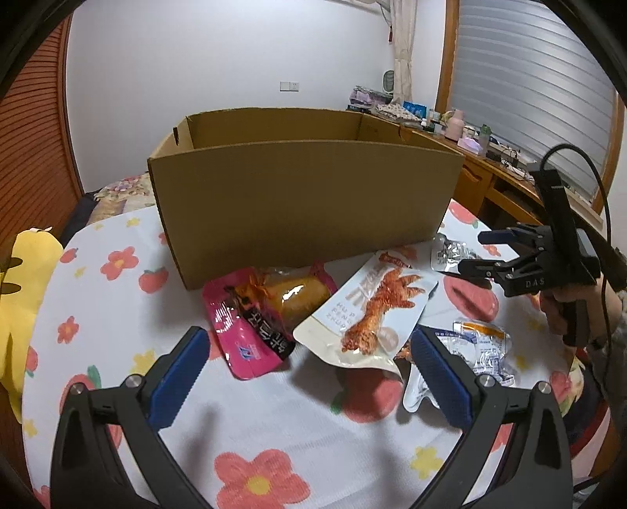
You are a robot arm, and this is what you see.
- Estimate how far the point at 195,438 lies from the point at 234,378 in the physical scene. Answer in a sentence.
- That's roughly 5.4cm.
- Say whether the point at 472,164 sits closer to the lens than the point at 234,378 does. True or false?
- False
- Say whether the point at 433,91 sits closer to the lens than the point at 196,345 does. True or false?
- False
- Tell me if the point at 195,438 is beyond 20cm from the camera. True or false?
- False
- What is the depth value of the point at 490,299? Tell me briefly.
- Around 22.2cm.
